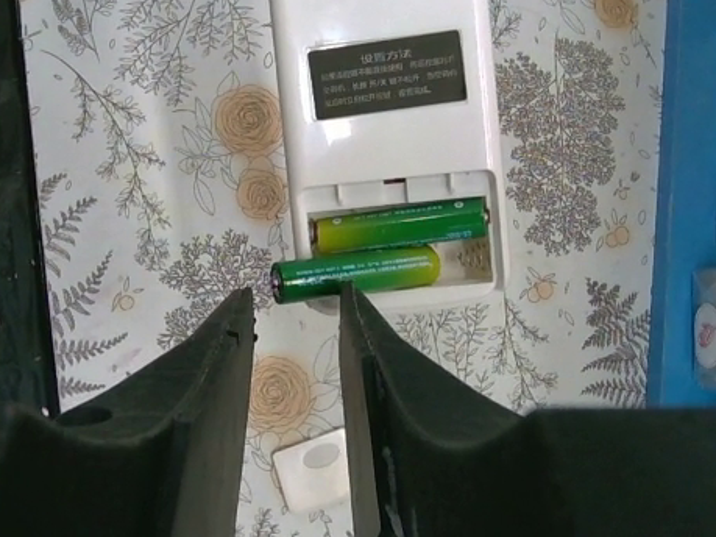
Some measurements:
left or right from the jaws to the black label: Right.
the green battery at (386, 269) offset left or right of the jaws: Right: 22mm.
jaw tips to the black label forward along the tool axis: 42mm.
